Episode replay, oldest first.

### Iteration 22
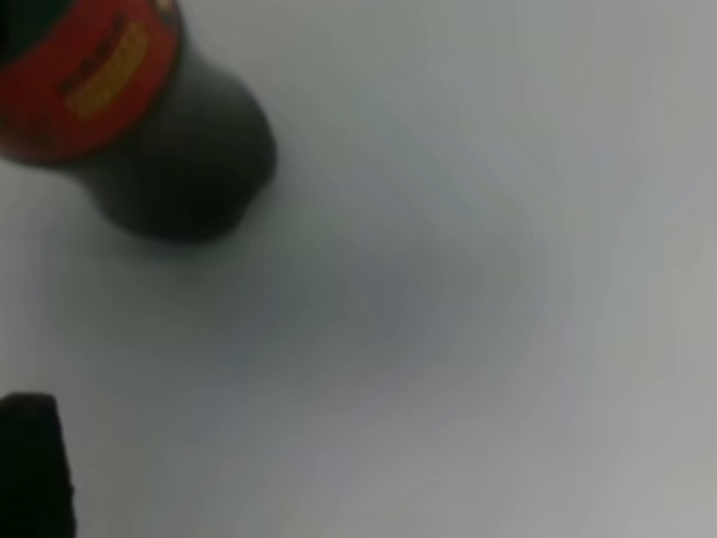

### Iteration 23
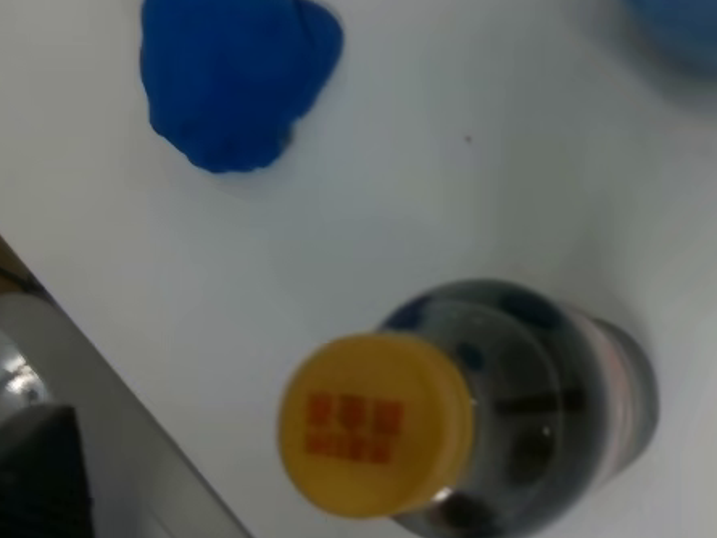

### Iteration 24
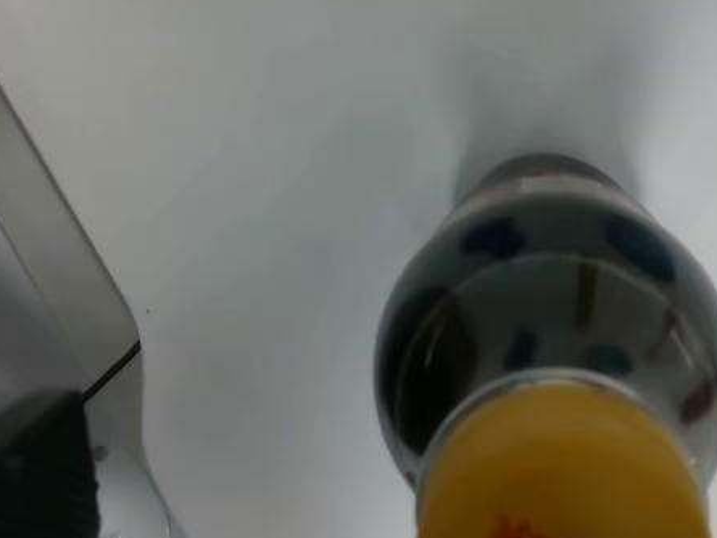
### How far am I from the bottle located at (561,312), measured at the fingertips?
Measured at the fingertips, my distance to the bottle located at (561,312) is 3.2 centimetres.

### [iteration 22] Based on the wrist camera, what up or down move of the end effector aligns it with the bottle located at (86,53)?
To bring the jaws onto the bottle located at (86,53) vertically in the wrist view, the gripper should travel 2.9 centimetres up.

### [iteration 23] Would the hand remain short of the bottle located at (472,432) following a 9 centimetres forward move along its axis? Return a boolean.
false

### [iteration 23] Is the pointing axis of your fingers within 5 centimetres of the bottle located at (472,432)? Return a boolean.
true

